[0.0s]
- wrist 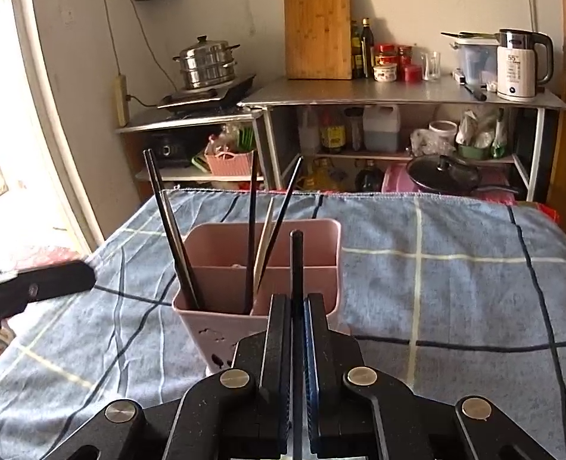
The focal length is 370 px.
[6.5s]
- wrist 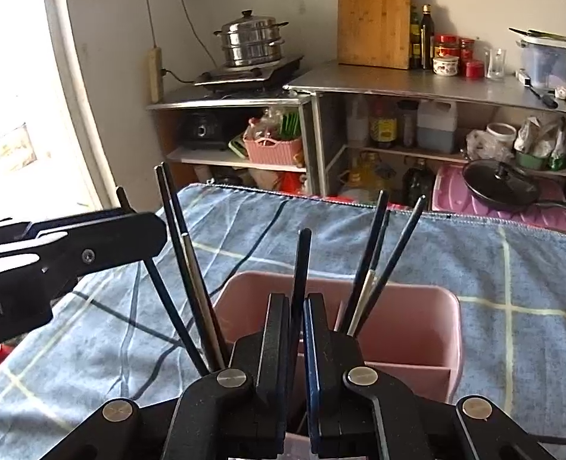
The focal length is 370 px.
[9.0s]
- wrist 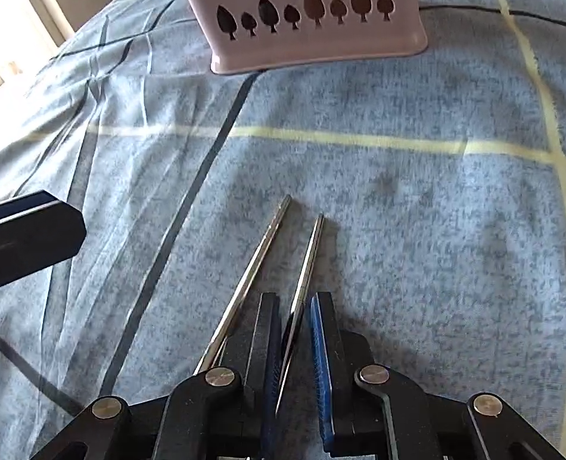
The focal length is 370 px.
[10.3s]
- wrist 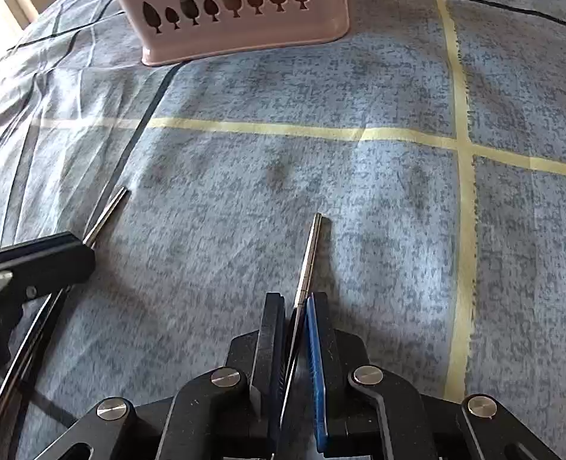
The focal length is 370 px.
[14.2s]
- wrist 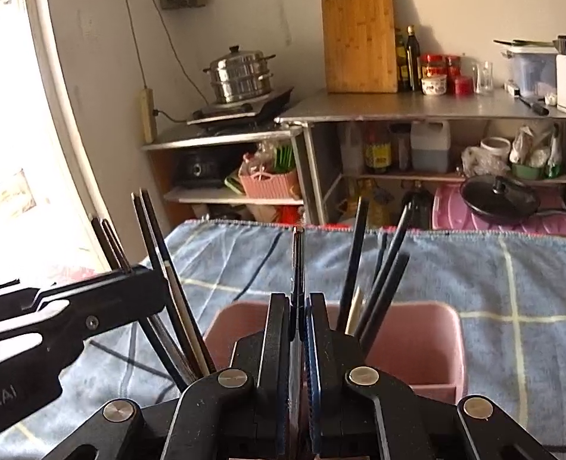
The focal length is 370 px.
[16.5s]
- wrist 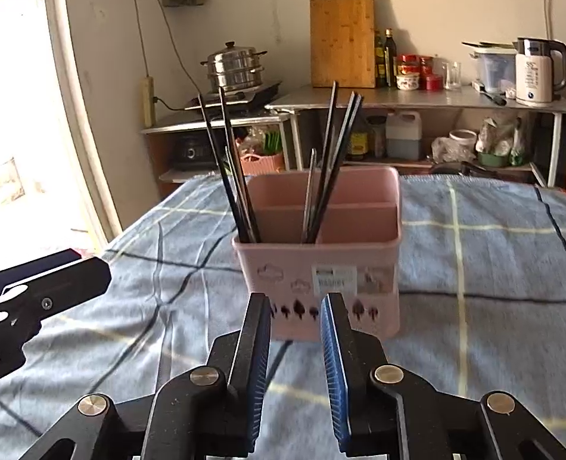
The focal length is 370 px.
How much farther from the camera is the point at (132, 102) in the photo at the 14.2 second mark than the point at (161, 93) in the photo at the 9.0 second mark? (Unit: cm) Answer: 116.1
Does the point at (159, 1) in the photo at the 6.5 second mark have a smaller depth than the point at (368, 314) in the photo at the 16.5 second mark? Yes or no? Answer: no
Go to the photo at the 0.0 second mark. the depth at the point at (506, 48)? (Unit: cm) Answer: 92.1
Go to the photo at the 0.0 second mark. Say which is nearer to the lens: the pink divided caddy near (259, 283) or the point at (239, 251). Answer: pink divided caddy near (259, 283)
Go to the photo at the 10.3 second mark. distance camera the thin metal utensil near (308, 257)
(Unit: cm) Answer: 13.6
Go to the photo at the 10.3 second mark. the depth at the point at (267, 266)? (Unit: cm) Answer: 13.9
